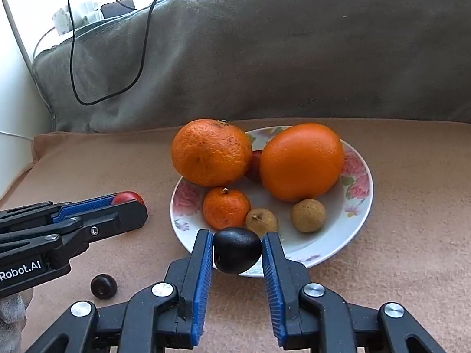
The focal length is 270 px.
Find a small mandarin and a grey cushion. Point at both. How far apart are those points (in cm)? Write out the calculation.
Small mandarin: pixel (226, 207), depth ≈ 21.4 cm
Grey cushion: pixel (298, 57), depth ≈ 26.6 cm
Gap in the image plane ≈ 17.0 cm
Depth gap = 26.6 - 21.4 = 5.2 cm
Straight-line distance = √(gap in the image plane² + depth gap²) = √(17.0² + 5.2²) = 17.8 cm
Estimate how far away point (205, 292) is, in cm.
8.8
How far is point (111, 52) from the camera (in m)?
0.322
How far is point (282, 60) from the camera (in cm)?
27.2
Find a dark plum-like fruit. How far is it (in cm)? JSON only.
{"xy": [236, 250], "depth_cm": 11.4}
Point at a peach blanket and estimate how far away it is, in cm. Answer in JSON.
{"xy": [427, 266], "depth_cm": 15.5}
